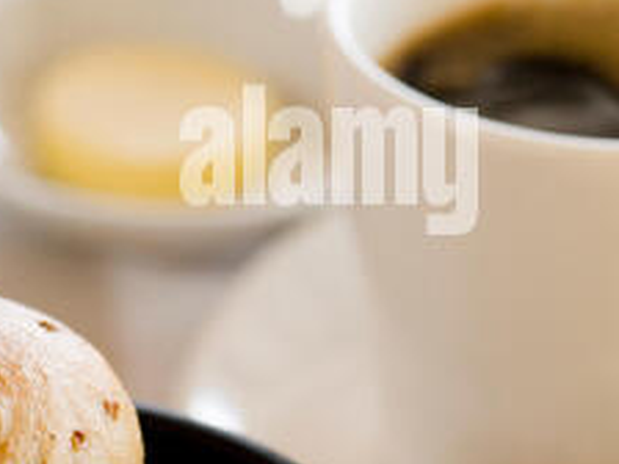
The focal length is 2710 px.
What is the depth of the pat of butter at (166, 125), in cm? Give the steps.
Opposite edges: (25, 114), (267, 142)
Physical span ≈ 6.2 cm
Span in pixels = √((267 - 25)² + (142 - 114)²) = 244 px
Distance from the camera = focal length × physical span / span in pixels = 2710 × 6.2 / 244 = 68.9 cm
